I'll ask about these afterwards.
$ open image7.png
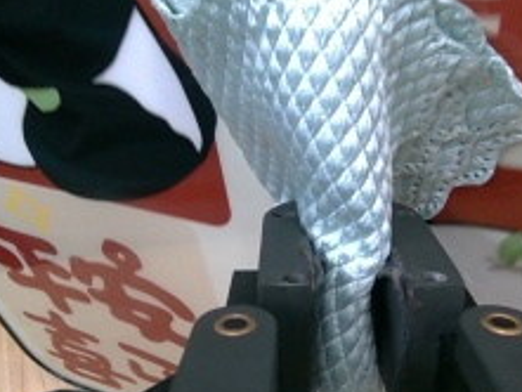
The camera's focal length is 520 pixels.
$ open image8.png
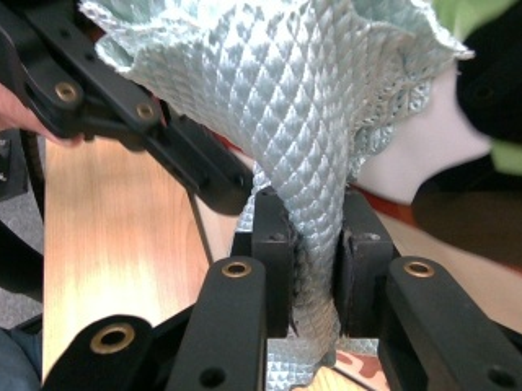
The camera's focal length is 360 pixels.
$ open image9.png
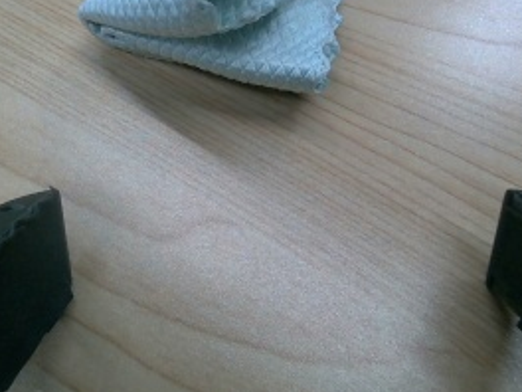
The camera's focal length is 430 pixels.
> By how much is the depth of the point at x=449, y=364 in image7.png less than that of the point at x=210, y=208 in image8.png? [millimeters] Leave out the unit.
57
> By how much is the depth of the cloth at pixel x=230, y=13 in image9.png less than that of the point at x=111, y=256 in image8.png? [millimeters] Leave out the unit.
194
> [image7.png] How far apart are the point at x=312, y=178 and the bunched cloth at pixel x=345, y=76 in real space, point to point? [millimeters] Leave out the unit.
16
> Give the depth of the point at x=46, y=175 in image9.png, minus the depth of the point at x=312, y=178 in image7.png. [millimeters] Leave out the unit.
23
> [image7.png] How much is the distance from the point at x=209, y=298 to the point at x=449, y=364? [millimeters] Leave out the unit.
101
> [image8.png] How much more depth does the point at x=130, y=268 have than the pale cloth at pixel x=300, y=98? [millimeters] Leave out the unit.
211
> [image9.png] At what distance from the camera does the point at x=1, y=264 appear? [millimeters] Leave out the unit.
59
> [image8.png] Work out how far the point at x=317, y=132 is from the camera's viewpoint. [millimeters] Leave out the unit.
69
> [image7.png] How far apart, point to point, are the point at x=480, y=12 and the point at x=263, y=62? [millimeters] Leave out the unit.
30
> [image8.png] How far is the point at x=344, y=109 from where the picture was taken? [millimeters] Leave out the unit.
71
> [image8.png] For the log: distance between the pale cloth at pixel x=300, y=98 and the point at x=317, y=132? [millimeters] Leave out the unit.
8
